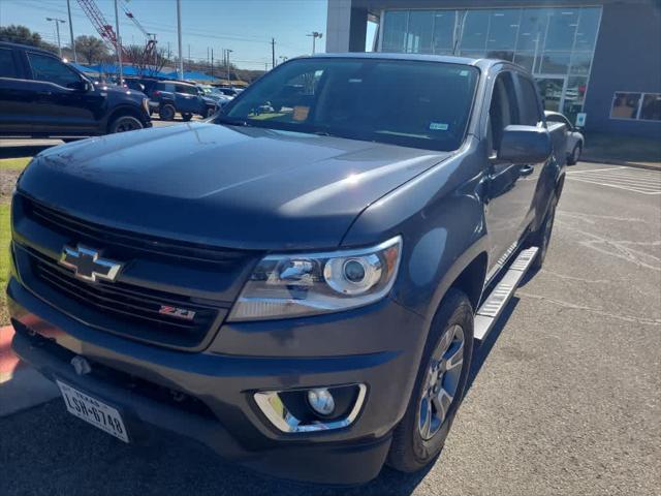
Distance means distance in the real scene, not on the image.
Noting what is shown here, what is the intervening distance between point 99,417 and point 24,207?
99 cm

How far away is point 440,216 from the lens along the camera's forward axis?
2143 mm

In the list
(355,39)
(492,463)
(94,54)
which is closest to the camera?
(492,463)

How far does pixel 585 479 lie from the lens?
2508mm

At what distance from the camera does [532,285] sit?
17.1 feet

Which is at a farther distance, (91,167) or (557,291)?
(557,291)

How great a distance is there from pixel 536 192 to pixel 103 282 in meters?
3.57

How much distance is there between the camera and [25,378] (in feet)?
9.71

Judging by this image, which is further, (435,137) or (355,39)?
(355,39)

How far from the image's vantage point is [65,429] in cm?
263

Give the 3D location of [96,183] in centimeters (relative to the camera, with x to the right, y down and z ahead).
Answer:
(-89, -25, 202)

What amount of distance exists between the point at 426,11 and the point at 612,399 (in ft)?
96.7

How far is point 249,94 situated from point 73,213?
205cm

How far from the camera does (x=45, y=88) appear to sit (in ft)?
31.6

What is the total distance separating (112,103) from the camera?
409 inches

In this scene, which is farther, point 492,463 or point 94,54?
point 94,54

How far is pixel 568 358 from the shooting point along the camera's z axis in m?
3.74

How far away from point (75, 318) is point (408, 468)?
1.49m

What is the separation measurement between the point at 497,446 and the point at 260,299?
170 cm

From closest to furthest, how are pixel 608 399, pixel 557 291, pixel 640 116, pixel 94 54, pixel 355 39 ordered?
pixel 608 399 → pixel 557 291 → pixel 640 116 → pixel 355 39 → pixel 94 54

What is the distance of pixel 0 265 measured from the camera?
4035 mm

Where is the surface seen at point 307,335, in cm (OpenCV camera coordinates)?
(-7, 28, 170)

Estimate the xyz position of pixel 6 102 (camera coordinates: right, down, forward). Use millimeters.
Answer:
(-5608, -2514, 9195)
